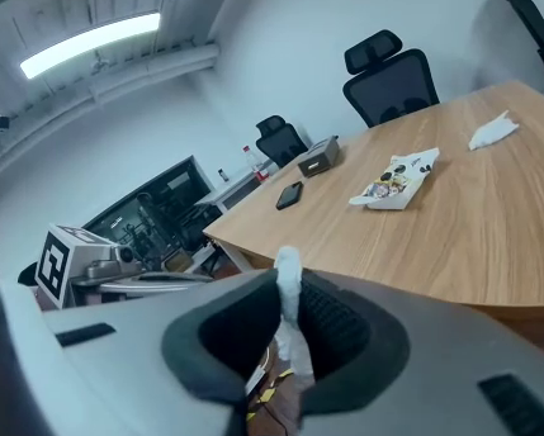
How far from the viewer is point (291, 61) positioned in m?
1.501

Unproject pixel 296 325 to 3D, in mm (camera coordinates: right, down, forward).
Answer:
(14, 66, 114)

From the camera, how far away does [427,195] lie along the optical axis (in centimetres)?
25.0

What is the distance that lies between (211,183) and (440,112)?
282.4 centimetres

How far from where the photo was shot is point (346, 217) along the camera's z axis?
0.354 meters

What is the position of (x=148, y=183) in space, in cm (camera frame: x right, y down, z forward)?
(-171.5, -42.3, 242.1)

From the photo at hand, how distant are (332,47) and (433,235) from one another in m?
1.765

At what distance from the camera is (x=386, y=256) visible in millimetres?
228

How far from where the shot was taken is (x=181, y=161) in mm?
2576

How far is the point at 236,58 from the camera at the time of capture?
1.914m

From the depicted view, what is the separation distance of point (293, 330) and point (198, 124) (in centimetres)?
311.4

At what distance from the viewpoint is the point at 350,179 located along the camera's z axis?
478mm

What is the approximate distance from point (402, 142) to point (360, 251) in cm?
41.2

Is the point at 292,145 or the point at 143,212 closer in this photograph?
the point at 292,145

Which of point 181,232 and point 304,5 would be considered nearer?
point 304,5

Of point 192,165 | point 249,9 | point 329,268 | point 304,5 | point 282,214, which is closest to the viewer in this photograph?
point 329,268

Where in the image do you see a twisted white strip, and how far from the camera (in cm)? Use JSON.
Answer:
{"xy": [287, 288], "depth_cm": 10.8}

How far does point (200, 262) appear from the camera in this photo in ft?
8.421
